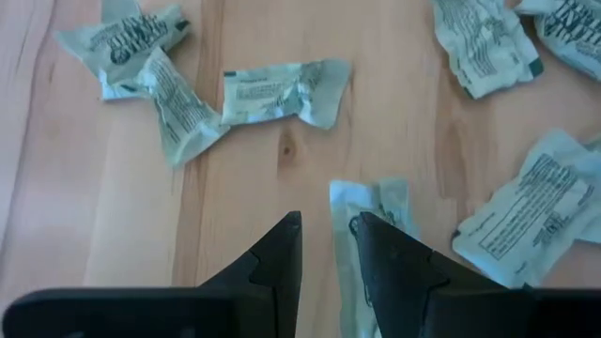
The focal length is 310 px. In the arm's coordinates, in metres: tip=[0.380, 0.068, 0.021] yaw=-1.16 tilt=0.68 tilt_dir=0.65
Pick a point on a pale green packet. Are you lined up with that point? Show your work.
Pale green packet: at (380, 197)
Where the gripper would land if lowered vertically: (334, 228)
Gap right in the picture ≈ 0.019 m
Gap up in the picture ≈ 0.010 m
Picture right, in the arm's axes = (cos(yaw), sin(yaw)) = (cos(-1.16), sin(-1.16)) = (0.399, -0.917)
Picture up, in the arm's axes = (-sin(yaw), cos(yaw)) = (0.917, 0.399)
Move = gap right · picture right + gap up · picture up = 0.019 · (0.399, -0.917) + 0.010 · (0.917, 0.399) = (0.017, -0.013) m
Target = tip + move = (0.380, 0.068) + (0.017, -0.013) = (0.397, 0.055) m
Distance to move = √(0.017² + (-0.013)²) = 0.021 m
Lined up (within 0.02 m)? 0.021 ≥ 0.02, so no
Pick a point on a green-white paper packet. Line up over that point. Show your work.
Green-white paper packet: at (280, 90)
Where the gripper would land if lowered vertically: (334, 228)
Gap right in the picture ≈ -0.021 m
Gap up in the picture ≈ 0.058 m
Picture right, in the arm's axes = (cos(yaw), sin(yaw)) = (cos(-1.16), sin(-1.16)) = (0.399, -0.917)
Picture up, in the arm's axes = (-sin(yaw), cos(yaw)) = (0.917, 0.399)
Move = gap right · picture right + gap up · picture up = -0.021 · (0.399, -0.917) + 0.058 · (0.917, 0.399) = (0.045, 0.042) m
Target = tip + move = (0.380, 0.068) + (0.045, 0.042) = (0.425, 0.110) m
Distance to move = √(0.045² + 0.042²) = 0.062 m
Lined up already (within 0.02 m)? 0.062 ≥ 0.02, so no
